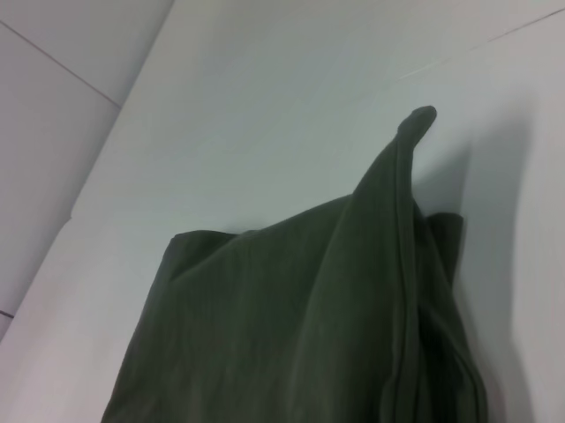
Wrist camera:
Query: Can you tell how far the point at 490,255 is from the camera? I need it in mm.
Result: Roughly 257 mm.
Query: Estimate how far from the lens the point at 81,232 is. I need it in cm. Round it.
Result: I'd say 74 cm.
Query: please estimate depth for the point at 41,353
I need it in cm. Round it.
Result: Around 62 cm.
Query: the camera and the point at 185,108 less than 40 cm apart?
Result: nope
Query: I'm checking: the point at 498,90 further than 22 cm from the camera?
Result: yep
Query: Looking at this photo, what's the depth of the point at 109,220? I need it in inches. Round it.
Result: It's 27 in away.
